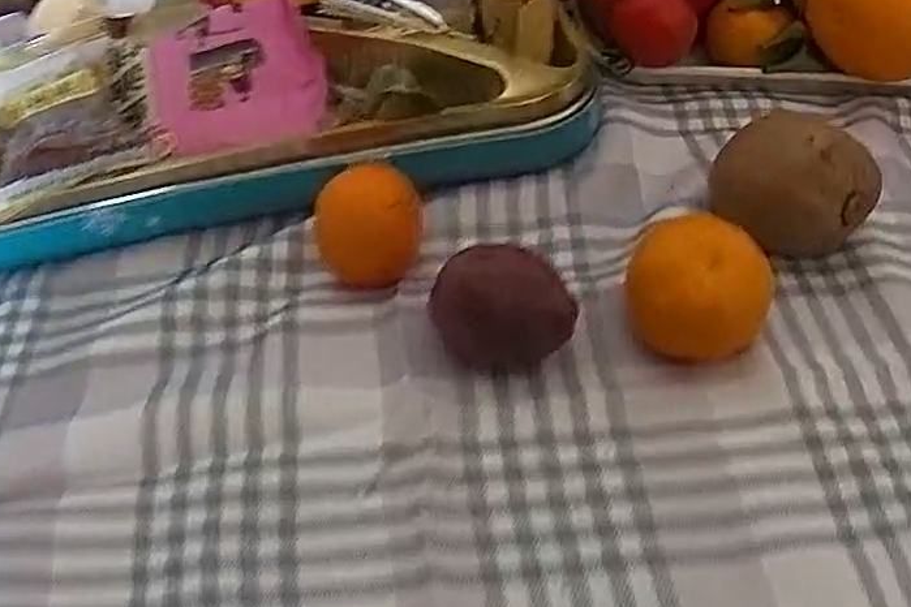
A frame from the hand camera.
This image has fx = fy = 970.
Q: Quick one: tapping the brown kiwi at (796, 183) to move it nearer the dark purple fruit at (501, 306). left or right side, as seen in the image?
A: right
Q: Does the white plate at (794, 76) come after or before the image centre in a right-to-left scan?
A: before
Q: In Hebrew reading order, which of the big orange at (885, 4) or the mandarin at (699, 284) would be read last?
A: the mandarin
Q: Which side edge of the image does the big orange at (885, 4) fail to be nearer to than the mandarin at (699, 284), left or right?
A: left
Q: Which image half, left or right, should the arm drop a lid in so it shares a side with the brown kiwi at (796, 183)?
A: right
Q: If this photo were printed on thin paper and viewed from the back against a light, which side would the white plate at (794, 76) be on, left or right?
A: left
